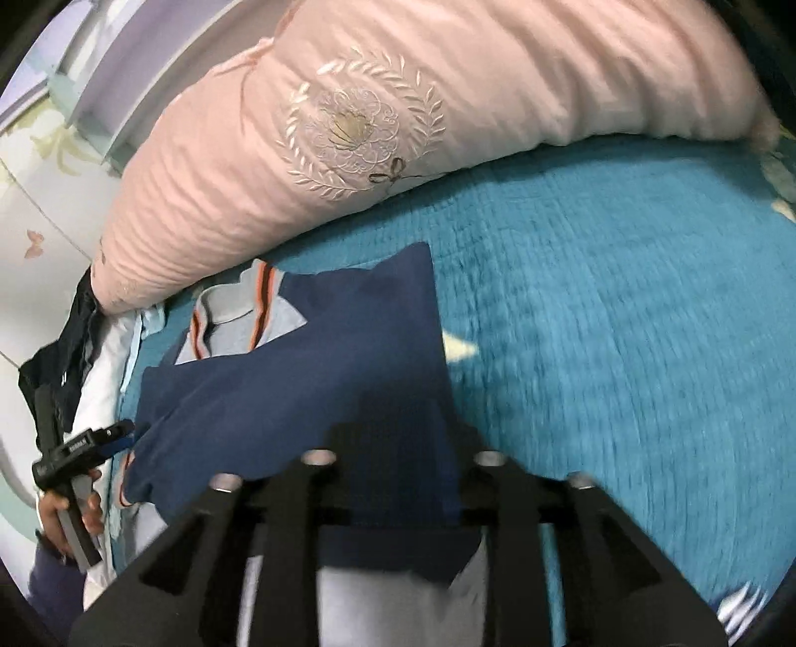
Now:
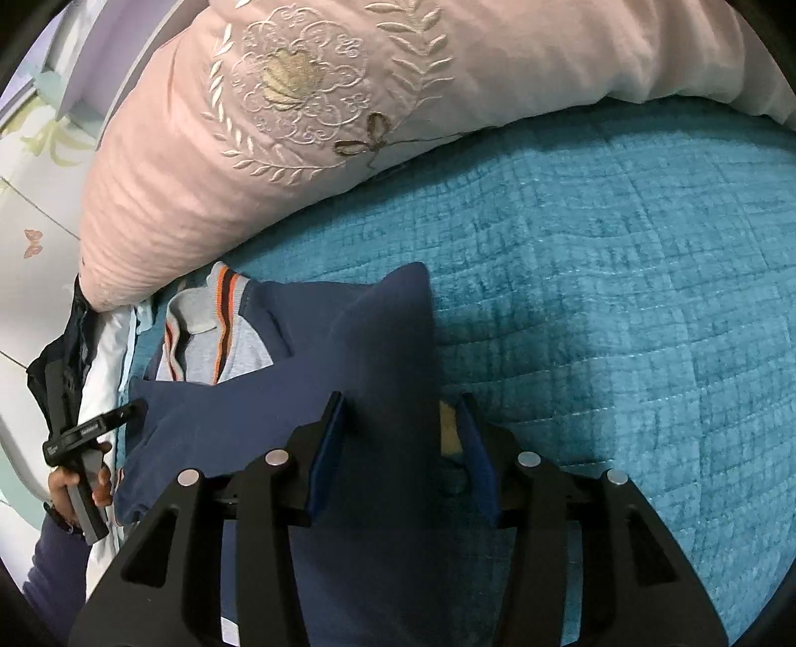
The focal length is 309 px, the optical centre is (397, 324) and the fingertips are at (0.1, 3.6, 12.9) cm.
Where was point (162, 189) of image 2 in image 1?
[227, 193]
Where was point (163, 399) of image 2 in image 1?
[189, 377]
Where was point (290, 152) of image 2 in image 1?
[338, 177]
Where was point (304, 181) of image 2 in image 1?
[344, 198]
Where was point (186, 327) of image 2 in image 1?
[212, 318]
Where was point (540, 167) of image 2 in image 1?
[495, 193]
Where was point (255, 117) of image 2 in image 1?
[319, 151]
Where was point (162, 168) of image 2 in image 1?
[229, 177]
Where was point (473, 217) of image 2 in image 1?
[453, 225]
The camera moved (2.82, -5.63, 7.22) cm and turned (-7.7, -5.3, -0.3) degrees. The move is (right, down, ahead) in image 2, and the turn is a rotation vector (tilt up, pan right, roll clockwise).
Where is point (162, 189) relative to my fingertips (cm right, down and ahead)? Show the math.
Same point in image 1: (227, 193)
Lens distortion: too large to triangulate
Depth by eye ≈ 15.0 cm
Right of the camera ≈ -16.1 cm
Down from the camera ≈ -9.3 cm
Offset = (right, down, depth) - fingertips = (-16.1, -9.3, 15.0) - (0.1, 3.6, 12.9) = (-16.2, -12.9, 2.1) cm
Between the fingers? no
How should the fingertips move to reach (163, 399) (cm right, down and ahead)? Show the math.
Same point in image 1: (189, 377)
Lens distortion: too large to triangulate
Depth by eye ≈ 23.4 cm
Right of the camera ≈ -23.2 cm
Down from the camera ≈ 7.4 cm
Offset = (right, down, depth) - fingertips = (-23.2, 7.4, 23.4) - (0.1, 3.6, 12.9) = (-23.3, 3.8, 10.5) cm
Between the fingers? no
